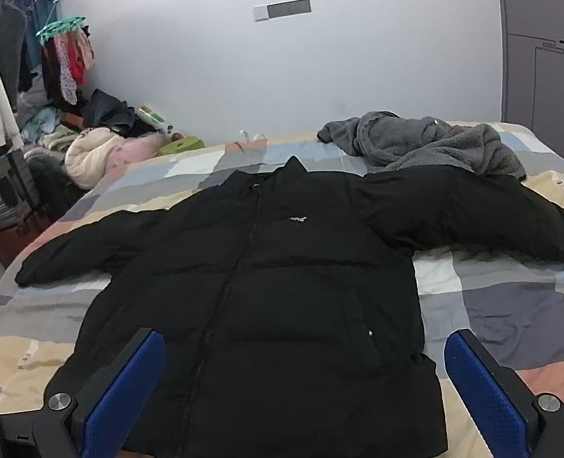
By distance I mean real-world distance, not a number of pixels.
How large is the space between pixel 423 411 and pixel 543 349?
0.217 m

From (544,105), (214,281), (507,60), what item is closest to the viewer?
(214,281)

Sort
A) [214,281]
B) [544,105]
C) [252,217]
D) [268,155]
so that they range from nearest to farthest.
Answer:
[214,281] → [252,217] → [268,155] → [544,105]

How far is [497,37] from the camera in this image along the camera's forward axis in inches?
56.17

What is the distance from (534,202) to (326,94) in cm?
156.7

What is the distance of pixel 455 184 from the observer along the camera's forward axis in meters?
0.488

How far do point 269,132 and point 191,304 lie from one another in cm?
165.7

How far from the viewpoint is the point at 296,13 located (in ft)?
5.113

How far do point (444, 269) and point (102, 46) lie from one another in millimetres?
2238

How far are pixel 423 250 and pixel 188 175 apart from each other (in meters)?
0.737

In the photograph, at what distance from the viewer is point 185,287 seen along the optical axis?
501 mm

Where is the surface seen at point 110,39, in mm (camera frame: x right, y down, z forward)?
(-1108, -1203, 1659)

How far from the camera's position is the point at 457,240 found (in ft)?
1.562

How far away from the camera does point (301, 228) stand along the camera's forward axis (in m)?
0.575

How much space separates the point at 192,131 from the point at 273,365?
6.218 feet

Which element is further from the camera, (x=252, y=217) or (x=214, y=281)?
(x=252, y=217)

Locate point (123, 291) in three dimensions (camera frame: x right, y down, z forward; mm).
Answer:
(-276, 107, 525)

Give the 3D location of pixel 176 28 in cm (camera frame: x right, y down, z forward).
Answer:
(-63.5, -117.9, 163.5)

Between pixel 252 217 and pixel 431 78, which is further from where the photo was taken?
pixel 431 78

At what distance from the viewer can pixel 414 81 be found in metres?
1.690

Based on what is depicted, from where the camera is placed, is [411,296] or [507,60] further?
[507,60]

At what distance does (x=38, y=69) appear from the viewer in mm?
1427

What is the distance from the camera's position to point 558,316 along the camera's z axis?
1.108 feet
